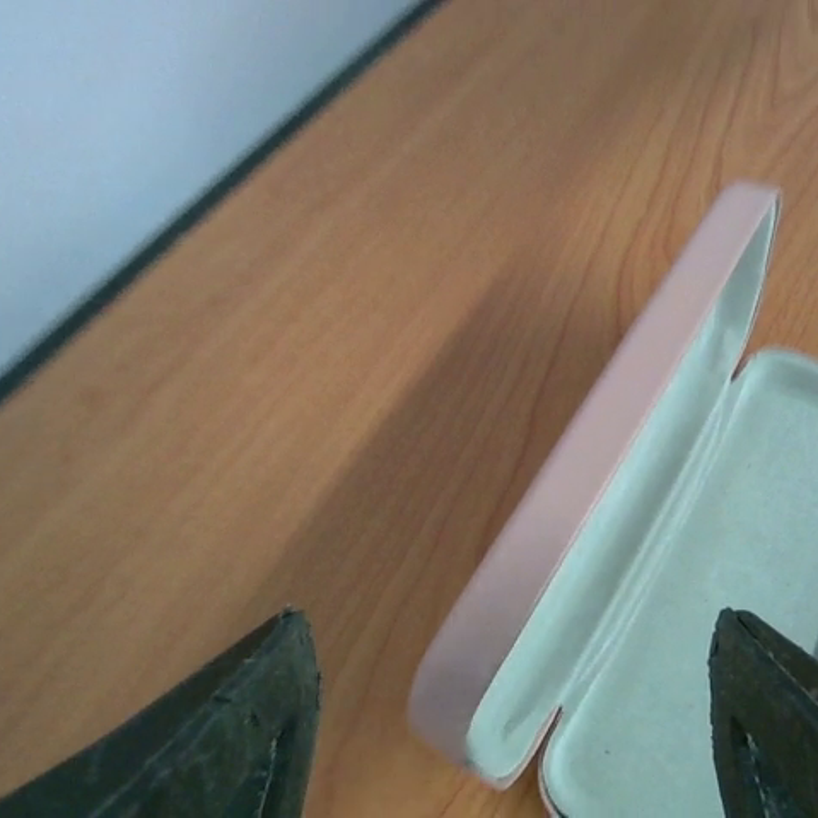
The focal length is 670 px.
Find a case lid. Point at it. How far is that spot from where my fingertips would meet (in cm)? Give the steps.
Where the fingertips would meet: at (511, 655), depth ≈ 9.5 cm
Case lid: at (475, 639), depth ≈ 12.5 cm
Forward = object depth - fingertip depth = 12.5 - 9.5 = 3.0 cm
Right of the fingertips ≈ -0.6 cm
Down from the fingertips ≈ 0.8 cm
Distance = √(forward² + right² + down²) = √(3.0² + (-0.6)² + 0.8²) = 3.2 cm
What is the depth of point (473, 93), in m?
0.334
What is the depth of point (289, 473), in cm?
23.2
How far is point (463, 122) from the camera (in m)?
0.323
